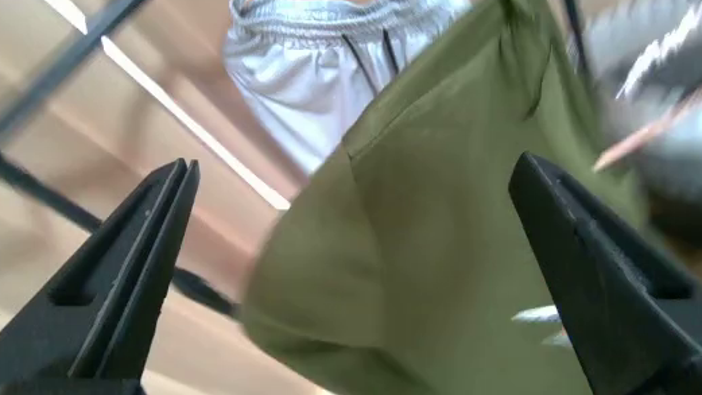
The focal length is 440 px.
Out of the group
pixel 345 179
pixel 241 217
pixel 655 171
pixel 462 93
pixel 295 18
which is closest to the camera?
pixel 462 93

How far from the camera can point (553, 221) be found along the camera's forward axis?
142 mm

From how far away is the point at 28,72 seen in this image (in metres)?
0.557

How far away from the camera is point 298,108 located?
0.673 meters

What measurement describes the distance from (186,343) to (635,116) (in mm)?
974

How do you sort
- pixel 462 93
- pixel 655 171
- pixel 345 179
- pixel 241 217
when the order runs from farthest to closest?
pixel 655 171, pixel 241 217, pixel 345 179, pixel 462 93

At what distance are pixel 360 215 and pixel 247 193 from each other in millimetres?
546

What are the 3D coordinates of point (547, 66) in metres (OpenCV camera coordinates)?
(0.097, -0.065, 0.226)

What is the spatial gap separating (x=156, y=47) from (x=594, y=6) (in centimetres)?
104.5

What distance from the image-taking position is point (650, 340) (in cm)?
10.3

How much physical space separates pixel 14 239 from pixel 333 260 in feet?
1.987

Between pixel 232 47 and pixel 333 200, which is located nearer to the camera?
pixel 333 200

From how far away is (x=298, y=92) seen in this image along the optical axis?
62.7cm

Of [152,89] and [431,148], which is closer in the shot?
[431,148]

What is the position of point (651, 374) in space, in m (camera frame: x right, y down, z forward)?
(0.066, 0.039, 0.102)

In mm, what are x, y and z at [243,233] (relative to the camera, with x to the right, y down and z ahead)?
(-217, 72, 876)

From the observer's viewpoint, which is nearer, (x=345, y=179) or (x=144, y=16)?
(x=345, y=179)

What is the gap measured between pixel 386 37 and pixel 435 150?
0.848 ft

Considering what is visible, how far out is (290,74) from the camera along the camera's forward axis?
0.596m

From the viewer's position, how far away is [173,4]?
61.0 cm

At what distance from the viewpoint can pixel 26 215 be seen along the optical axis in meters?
0.641

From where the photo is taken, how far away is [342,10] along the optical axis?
0.497 meters

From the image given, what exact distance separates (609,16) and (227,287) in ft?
3.310
